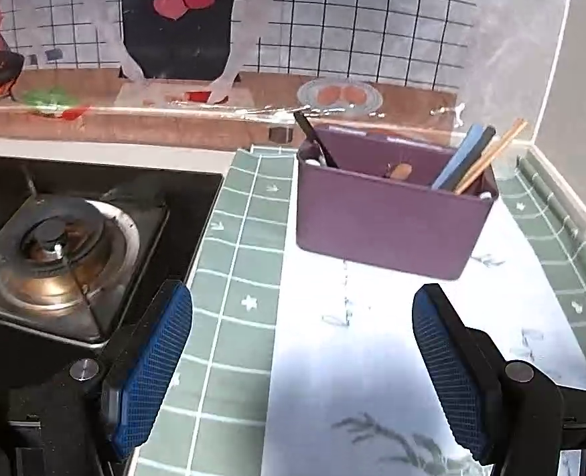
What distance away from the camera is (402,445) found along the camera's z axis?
0.890ft

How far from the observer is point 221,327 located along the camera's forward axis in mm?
347

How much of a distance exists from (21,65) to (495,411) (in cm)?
72.9

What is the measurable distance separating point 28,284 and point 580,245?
1.976ft

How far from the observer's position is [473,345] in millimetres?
87

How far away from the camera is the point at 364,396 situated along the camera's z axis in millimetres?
305

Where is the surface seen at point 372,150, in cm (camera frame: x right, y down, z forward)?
(8.4, -9.0, 41.9)

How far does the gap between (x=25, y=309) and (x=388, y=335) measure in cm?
33.4

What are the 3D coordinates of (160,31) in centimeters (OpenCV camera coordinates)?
(-18.5, -27.7, 49.2)

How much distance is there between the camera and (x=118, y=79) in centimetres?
53.8

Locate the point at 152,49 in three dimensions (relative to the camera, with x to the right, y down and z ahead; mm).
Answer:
(-200, -258, 508)

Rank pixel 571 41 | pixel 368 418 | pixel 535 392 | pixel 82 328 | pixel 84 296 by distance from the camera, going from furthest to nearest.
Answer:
pixel 571 41 > pixel 84 296 > pixel 82 328 > pixel 368 418 > pixel 535 392

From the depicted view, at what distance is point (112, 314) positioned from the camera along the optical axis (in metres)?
0.331

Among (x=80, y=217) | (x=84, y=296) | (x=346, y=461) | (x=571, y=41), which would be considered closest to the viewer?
(x=346, y=461)

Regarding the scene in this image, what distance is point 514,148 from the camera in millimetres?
561

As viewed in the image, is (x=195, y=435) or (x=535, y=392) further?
(x=195, y=435)

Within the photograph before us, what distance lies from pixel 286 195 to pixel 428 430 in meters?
0.328

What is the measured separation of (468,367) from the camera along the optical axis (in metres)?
0.080

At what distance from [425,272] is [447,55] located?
302 mm

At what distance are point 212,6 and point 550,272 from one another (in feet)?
1.769

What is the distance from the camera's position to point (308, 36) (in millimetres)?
490

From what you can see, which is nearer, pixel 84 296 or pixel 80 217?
pixel 84 296

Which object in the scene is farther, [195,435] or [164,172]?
[164,172]
